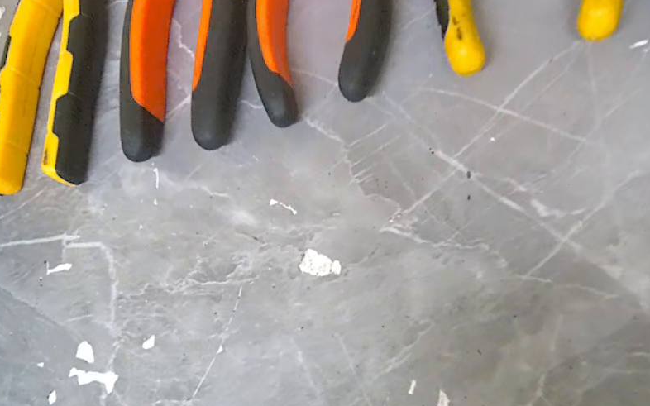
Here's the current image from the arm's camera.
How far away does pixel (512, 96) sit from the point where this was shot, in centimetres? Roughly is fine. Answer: 18 centimetres
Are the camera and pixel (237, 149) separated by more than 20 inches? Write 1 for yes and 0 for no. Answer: 0
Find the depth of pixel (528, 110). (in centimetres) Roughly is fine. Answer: 18 centimetres
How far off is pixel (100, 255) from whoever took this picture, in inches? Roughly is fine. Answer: 9 inches
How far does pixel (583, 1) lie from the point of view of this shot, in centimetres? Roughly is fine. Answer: 18 centimetres
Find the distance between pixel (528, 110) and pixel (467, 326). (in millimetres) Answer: 66 millimetres
